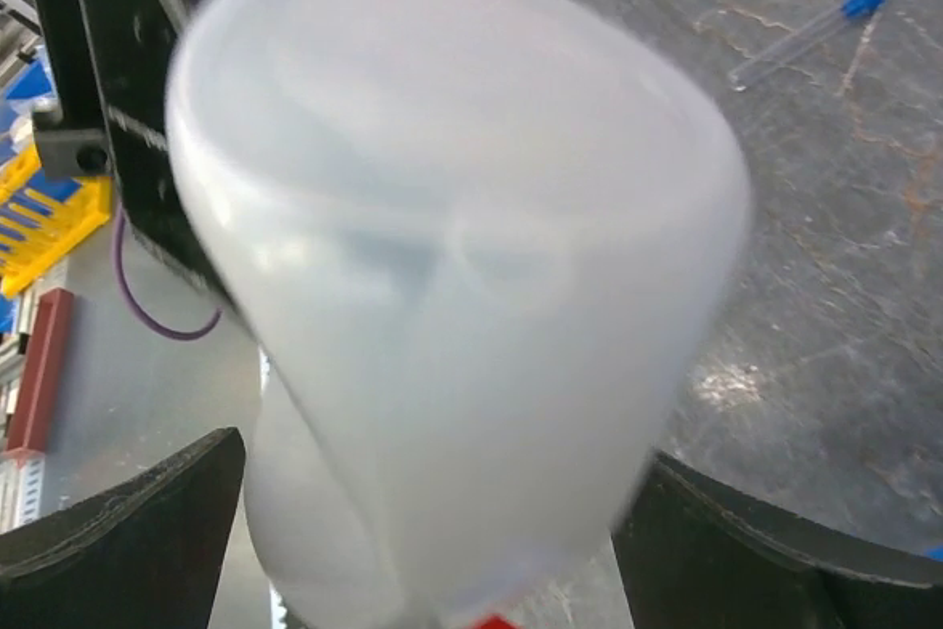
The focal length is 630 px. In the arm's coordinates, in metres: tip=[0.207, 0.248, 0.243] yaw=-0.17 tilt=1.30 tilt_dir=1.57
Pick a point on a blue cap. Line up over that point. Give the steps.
Blue cap: at (863, 4)
Going straight down, the gripper lands at: (649, 536)
Gap right in the picture ≈ 0.161 m
Gap up in the picture ≈ 0.274 m
Picture right, in the arm's axes = (cos(yaw), sin(yaw)) = (cos(-0.17), sin(-0.17)) = (0.986, -0.169)
Picture up, in the arm's axes = (-sin(yaw), cos(yaw)) = (0.169, 0.986)
Move = gap right × picture right + gap up × picture up = 0.161 × (0.986, -0.169) + 0.274 × (0.169, 0.986) = (0.205, 0.243) m
Target = tip + move = (0.207, 0.248) + (0.205, 0.243) = (0.412, 0.491) m
Length of the move = √(0.205² + 0.243²) = 0.318 m
Lined up already (within 0.02 m)? 0.318 ≥ 0.02, so no
